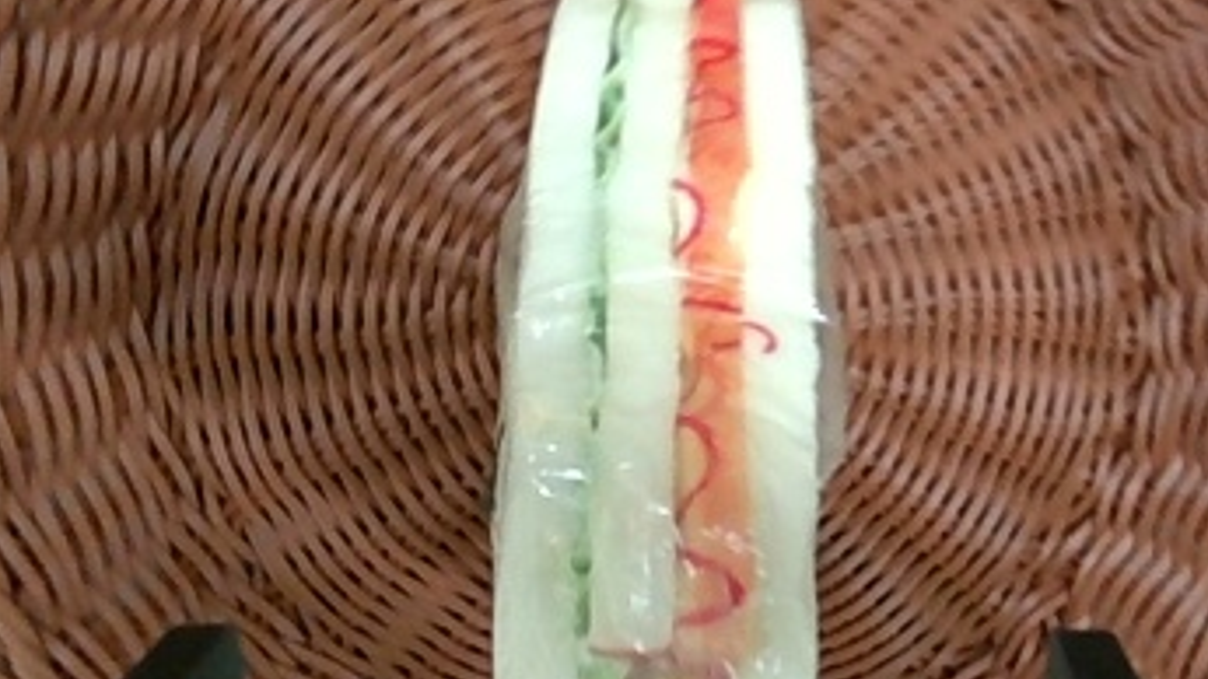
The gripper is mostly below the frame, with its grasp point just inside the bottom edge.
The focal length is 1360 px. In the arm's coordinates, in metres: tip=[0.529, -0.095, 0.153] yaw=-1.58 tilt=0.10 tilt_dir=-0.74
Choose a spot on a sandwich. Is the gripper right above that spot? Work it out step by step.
Sandwich: at (670, 376)
Spot straight below the gripper: (656, 542)
Gap right in the image ≈ 0.003 m
Gap up in the image ≈ 0.021 m
Image right, in the arm's axes = (cos(yaw), sin(yaw)) = (cos(-1.58), sin(-1.58)) = (-0.009, -1.000)
Image up, in the arm's axes = (-sin(yaw), cos(yaw)) = (1.000, -0.009)
Move = gap right × image right + gap up × image up = 0.003 × (-0.009, -1.000) + 0.021 × (1.000, -0.009) = (0.021, -0.003) m
New position = tip + move = (0.529, -0.095) + (0.021, -0.003) = (0.550, -0.098) m
Length of the move = √(0.021² + (-0.003)²) = 0.021 m
Lined up (within 0.02 m)? 0.021 ≥ 0.02, so no
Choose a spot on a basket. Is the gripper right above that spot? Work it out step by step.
Basket: at (187, 236)
Spot straight below the gripper: (656, 542)
Gap right in the image ≈ -0.101 m
Gap up in the image ≈ 0.037 m
Image right, in the arm's axes = (cos(yaw), sin(yaw)) = (cos(-1.58), sin(-1.58)) = (-0.009, -1.000)
Image up, in the arm's axes = (-sin(yaw), cos(yaw)) = (1.000, -0.009)
Move = gap right × image right + gap up × image up = -0.101 × (-0.009, -1.000) + 0.037 × (1.000, -0.009) = (0.038, 0.101) m
New position = tip + move = (0.529, -0.095) + (0.038, 0.101) = (0.567, 0.006) m
Length of the move = √(0.038² + 0.101²) = 0.108 m
Lined up (within 0.02 m)? 0.108 ≥ 0.02, so no
